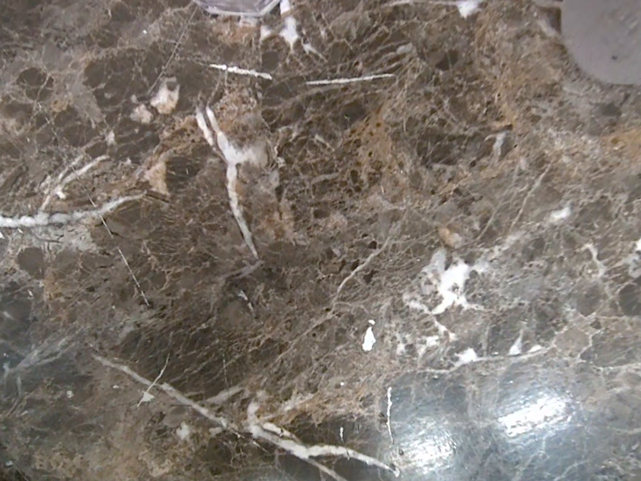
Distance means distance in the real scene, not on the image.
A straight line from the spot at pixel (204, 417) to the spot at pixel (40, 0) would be 8.2 inches long.
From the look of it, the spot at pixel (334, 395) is 8.4 inches from the camera.
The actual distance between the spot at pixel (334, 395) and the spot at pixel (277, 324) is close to 1.8 inches.
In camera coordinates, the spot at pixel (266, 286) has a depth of 8.5 inches.
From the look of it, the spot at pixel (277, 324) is 8.5 inches from the camera.
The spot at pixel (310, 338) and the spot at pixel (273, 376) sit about 1.1 inches from each other.
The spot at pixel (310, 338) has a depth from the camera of 8.4 inches.
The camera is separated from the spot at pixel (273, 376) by 8.6 inches.
